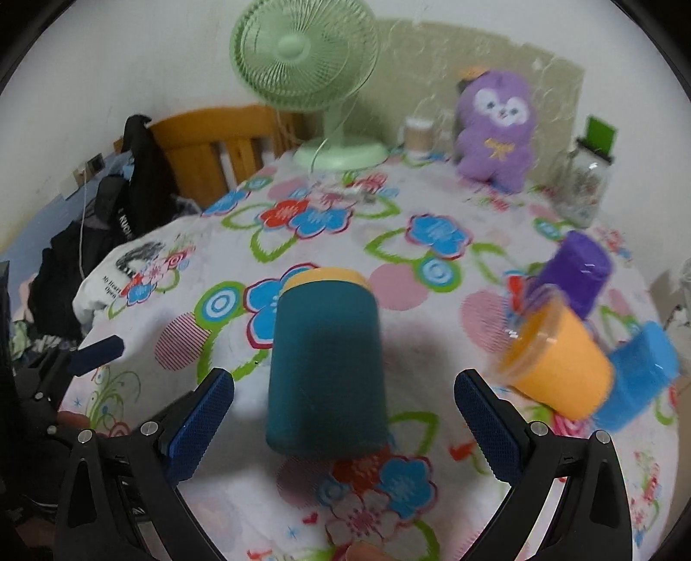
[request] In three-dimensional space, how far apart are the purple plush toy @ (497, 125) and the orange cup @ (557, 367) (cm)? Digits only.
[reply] 37.5
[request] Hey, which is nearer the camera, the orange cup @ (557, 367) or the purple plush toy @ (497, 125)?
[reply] orange cup
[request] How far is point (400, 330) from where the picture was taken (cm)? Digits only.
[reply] 20.1
